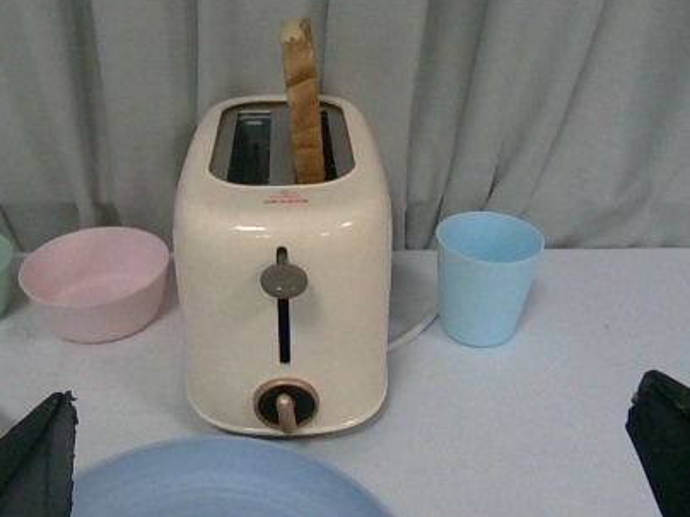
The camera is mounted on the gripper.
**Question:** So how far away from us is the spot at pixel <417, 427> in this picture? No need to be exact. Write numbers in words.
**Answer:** Forty-five centimetres.

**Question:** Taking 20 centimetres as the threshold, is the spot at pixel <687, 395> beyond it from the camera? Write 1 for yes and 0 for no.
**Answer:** 0

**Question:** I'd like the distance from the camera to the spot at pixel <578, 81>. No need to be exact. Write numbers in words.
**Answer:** Fifty-four centimetres.

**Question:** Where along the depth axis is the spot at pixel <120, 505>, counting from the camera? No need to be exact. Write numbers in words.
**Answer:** Thirty-seven centimetres.

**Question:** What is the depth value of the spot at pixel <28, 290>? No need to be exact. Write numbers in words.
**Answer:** Forty-eight centimetres.

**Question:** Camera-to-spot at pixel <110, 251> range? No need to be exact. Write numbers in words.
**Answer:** Fifty-six centimetres.

